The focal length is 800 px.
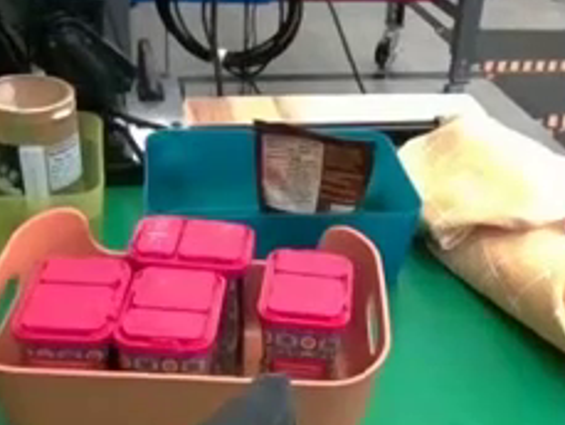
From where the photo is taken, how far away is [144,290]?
0.41 meters

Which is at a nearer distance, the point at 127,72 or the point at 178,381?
the point at 178,381

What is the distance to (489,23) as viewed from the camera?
154.57 inches

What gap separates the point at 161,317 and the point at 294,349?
6.9 cm

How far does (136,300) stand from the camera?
40.6 centimetres

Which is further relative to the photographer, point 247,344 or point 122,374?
point 247,344

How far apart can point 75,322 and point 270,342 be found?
0.311 feet

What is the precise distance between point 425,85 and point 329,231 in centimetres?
268.3

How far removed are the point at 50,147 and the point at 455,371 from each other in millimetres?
298

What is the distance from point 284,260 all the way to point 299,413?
93mm

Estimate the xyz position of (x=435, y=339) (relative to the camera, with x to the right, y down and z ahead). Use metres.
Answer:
(0.104, 0.086, 0.526)

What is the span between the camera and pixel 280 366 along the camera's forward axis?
415mm

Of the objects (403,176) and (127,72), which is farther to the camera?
(127,72)

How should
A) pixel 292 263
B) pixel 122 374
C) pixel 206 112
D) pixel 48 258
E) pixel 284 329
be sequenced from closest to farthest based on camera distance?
pixel 122 374 < pixel 284 329 < pixel 292 263 < pixel 48 258 < pixel 206 112

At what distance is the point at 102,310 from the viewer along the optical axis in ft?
1.31

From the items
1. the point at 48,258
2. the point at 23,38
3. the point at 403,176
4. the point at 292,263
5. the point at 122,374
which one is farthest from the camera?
the point at 23,38

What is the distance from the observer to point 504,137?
0.65 metres

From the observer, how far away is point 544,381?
0.49m

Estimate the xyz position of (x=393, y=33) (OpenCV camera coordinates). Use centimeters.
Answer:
(46.5, -73.1, 330.1)

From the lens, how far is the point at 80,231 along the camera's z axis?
1.623 feet

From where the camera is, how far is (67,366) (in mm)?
394

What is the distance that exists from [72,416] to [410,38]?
3.31 meters

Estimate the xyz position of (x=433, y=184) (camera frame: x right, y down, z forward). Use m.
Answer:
(0.118, -0.022, 0.614)
